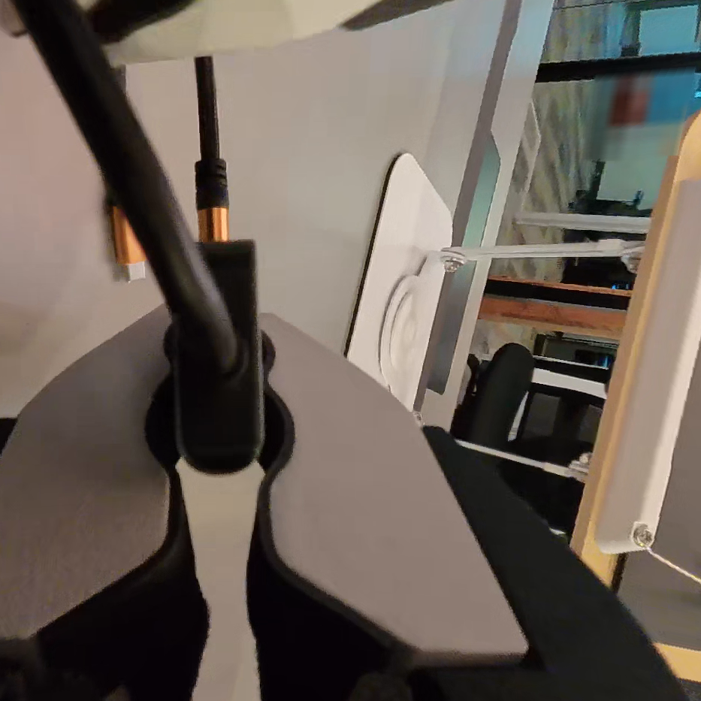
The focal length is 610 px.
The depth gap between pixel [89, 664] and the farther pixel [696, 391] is 33.7 centimetres.
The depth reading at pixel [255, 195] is 28.0 centimetres.
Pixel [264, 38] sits 11.3 centimetres from the camera.
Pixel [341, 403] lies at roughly 10.0 centimetres from the camera.
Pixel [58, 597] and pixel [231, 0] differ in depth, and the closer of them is pixel [58, 597].
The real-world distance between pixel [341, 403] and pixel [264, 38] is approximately 7.0 centimetres.
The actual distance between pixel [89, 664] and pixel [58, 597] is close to 0.8 centimetres.
